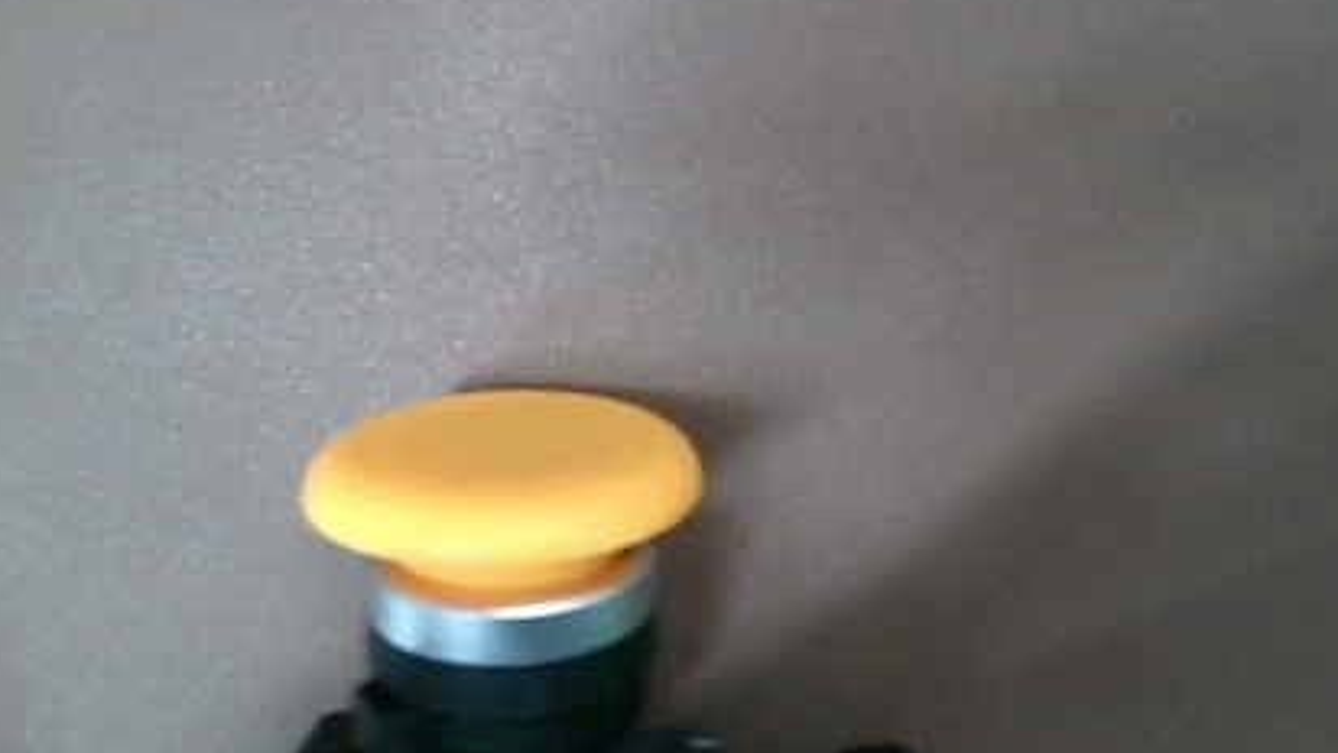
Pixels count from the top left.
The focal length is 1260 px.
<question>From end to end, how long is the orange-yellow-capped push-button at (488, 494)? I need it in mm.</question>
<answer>40 mm</answer>
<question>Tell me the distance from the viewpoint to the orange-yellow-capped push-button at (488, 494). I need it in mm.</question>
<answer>124 mm</answer>
